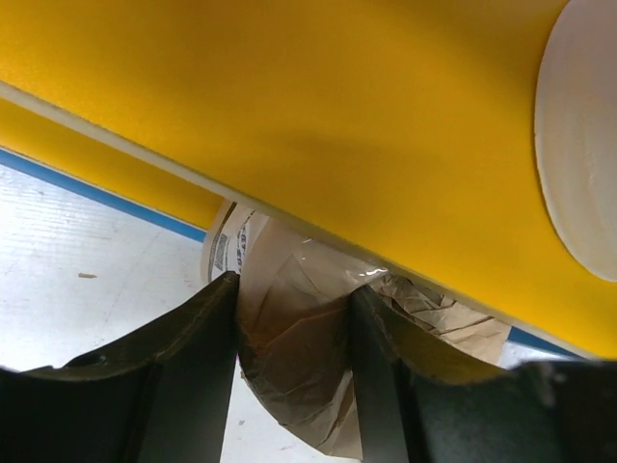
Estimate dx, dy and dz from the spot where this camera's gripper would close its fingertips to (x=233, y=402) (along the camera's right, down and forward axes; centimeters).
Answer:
(-6.2, 13.5, 22.2)

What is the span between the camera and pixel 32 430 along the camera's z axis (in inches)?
1.71

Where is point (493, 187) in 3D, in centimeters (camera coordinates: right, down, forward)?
(5.5, -1.3, 12.5)

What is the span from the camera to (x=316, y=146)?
0.098 meters

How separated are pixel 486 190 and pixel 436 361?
0.068m

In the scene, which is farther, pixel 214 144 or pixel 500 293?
pixel 500 293

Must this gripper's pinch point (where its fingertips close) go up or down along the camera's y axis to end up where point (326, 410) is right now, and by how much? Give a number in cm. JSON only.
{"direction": "down", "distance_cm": 3.9}

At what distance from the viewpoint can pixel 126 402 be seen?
58 millimetres

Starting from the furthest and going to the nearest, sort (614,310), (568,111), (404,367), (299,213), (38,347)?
(38,347), (614,310), (568,111), (299,213), (404,367)

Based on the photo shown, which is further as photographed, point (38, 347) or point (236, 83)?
point (38, 347)

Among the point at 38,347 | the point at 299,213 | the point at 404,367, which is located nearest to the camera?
the point at 404,367

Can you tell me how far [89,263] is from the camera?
0.321 m

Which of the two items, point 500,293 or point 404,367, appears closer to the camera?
point 404,367

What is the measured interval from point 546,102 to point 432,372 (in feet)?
0.333

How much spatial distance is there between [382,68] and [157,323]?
83mm

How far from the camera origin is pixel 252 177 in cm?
9.1

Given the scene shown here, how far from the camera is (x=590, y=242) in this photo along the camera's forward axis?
0.132 m

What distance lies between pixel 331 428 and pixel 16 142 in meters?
0.177

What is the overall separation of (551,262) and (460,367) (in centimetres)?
8.8

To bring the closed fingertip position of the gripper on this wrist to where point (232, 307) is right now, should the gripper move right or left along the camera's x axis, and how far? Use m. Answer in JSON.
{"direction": "left", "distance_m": 0.018}

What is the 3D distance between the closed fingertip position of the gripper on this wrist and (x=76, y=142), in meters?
0.126

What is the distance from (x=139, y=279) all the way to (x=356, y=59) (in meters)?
0.289

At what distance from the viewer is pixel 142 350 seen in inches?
3.16

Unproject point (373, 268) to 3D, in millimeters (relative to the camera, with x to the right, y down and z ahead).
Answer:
(20, 11, 129)

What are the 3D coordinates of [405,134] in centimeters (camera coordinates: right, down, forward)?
(2.5, -2.5, 11.0)

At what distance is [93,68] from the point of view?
7.8 centimetres

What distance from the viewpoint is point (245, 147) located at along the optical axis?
9.1cm
